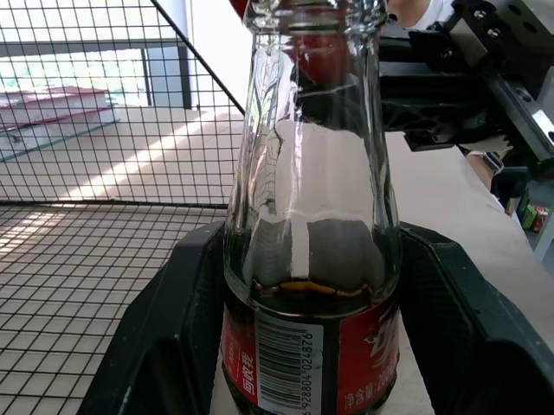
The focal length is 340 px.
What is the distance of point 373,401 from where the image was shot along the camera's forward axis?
7.9cm

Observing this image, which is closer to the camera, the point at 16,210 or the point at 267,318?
the point at 267,318

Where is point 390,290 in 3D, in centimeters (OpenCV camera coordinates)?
(2.5, 1.8, 7.6)

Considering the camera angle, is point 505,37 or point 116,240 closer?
point 505,37

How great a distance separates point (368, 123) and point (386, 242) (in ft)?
0.087

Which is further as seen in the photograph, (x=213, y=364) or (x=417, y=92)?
(x=417, y=92)

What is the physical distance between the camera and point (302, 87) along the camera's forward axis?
7.1cm

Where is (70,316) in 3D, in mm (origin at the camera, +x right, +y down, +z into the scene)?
(-136, 72, 224)

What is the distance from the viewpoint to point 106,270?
26.7cm

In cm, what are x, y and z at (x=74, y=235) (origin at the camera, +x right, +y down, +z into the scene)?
(-18.5, 2.5, 31.1)

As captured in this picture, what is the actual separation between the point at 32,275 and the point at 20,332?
0.061m

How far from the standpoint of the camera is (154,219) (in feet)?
1.116

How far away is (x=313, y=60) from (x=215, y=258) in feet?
0.159

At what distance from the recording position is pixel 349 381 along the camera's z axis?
0.074 m

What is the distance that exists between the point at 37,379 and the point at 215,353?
16.8 cm

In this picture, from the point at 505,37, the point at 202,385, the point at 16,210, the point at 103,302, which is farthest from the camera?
the point at 16,210

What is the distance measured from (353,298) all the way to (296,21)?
0.188 feet

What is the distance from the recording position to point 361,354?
73mm

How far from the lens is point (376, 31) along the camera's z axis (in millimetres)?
71

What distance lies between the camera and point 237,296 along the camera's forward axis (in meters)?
0.076

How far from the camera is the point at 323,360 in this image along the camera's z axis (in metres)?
0.071

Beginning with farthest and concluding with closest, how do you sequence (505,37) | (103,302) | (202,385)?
(103,302) > (505,37) > (202,385)

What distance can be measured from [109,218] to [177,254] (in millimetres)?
300
